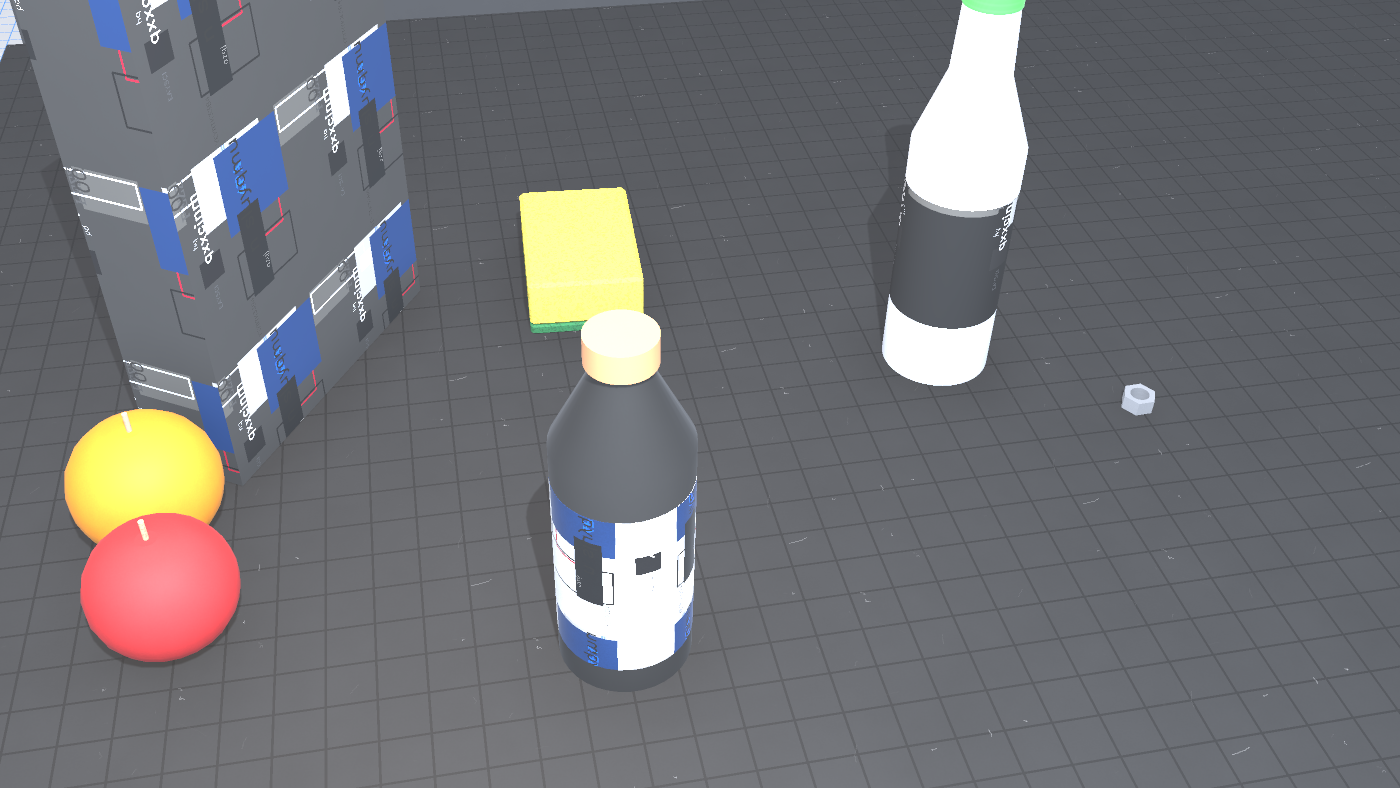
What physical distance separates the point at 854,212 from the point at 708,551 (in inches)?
12.80

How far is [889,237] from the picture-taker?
89.4 centimetres

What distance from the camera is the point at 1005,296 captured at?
2.780 feet

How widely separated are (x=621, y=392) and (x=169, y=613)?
0.222 meters

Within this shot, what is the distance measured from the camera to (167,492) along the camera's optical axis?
63.0 cm

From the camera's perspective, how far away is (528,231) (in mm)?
827

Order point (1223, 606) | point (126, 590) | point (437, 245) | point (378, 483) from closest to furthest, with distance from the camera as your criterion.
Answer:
point (126, 590) → point (1223, 606) → point (378, 483) → point (437, 245)

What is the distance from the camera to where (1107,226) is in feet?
2.988

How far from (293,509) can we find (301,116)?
19.3 cm

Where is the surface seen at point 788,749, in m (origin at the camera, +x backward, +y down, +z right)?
(-0.589, 0.151, 0.038)

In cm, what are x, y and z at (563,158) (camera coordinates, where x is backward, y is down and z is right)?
(-96.1, -16.3, -9.4)

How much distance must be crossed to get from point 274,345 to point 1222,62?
78.2 cm

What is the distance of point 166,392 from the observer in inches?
26.68

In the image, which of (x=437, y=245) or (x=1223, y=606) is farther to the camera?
(x=437, y=245)

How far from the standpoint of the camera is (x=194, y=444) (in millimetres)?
646

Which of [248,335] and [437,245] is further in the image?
[437,245]

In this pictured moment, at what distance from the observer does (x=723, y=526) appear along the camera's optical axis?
2.264ft
